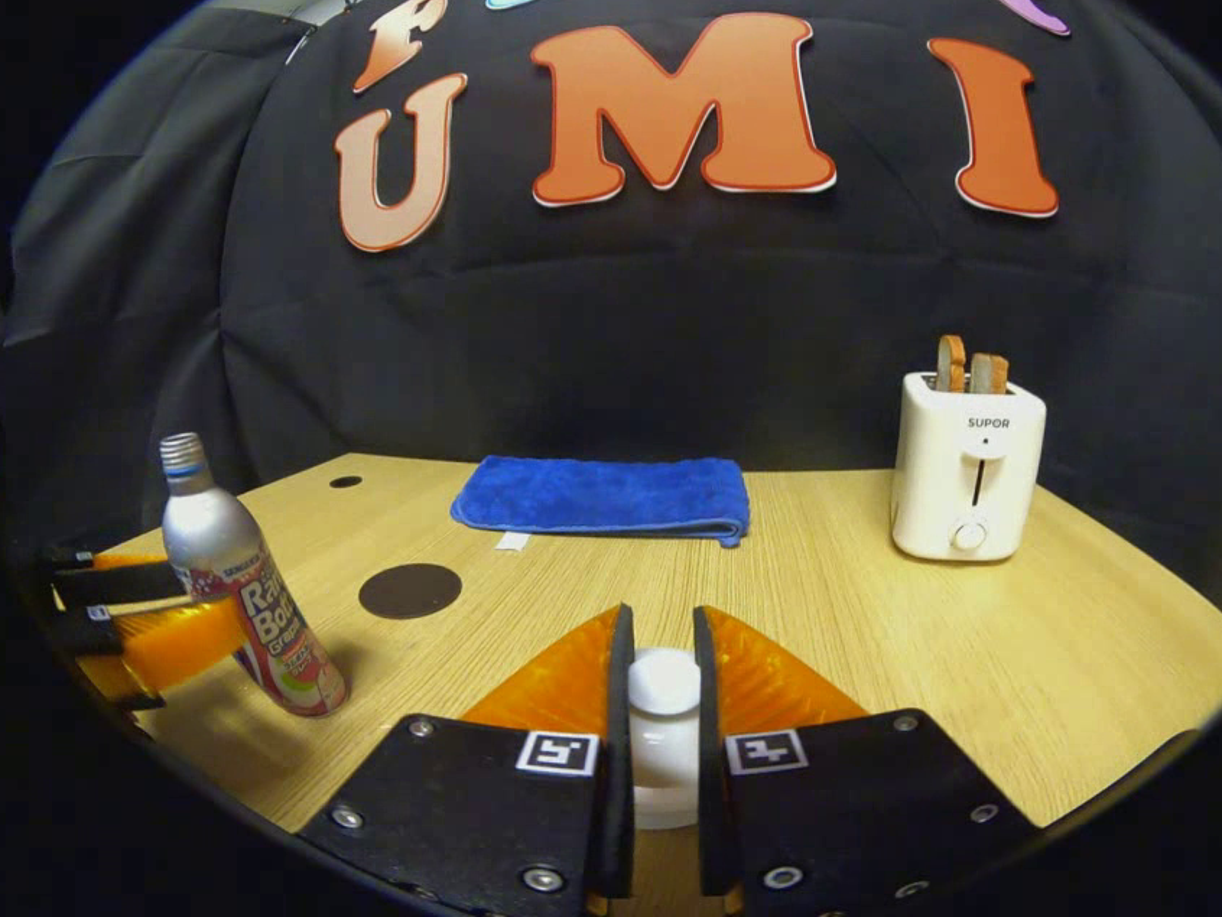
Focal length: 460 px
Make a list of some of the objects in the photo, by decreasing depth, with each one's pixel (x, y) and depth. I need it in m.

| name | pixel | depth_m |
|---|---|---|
| orange letter | [367, 223] | 0.573 |
| blue towel | [708, 497] | 0.494 |
| orange letter | [744, 67] | 0.400 |
| bread slice | [951, 358] | 0.376 |
| black round coaster | [419, 589] | 0.343 |

